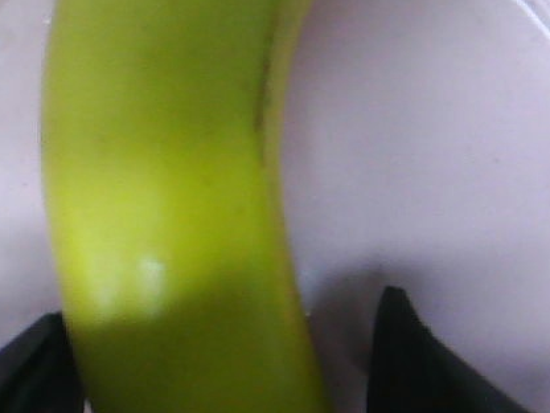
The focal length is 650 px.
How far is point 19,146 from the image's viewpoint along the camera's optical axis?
131 millimetres

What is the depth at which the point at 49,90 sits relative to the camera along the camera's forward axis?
97 mm

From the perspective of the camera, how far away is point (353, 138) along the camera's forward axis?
0.447ft

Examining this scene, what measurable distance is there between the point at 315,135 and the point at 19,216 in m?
0.06

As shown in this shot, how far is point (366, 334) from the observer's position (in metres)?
0.14

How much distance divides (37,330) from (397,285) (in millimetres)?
72

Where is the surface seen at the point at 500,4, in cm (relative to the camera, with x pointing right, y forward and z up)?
(4.5, 13.5, 4.0)

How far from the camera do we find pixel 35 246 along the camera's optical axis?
0.13m

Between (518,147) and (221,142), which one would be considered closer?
(221,142)

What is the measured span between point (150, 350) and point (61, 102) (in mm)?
38

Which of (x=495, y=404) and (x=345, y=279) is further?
(x=345, y=279)

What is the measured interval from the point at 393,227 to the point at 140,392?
0.07 metres

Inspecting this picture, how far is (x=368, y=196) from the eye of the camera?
0.448 feet

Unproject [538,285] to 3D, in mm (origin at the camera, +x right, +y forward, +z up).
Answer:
(55, 138, -16)

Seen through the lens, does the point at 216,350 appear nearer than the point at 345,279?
Yes

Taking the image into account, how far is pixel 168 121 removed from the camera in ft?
0.30

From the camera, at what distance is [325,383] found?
135 millimetres

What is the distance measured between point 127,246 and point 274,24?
40 millimetres

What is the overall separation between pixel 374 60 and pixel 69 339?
8.1 centimetres

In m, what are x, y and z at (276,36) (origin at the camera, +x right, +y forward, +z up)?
(0.000, 0.101, 0.026)

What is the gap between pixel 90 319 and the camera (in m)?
0.09
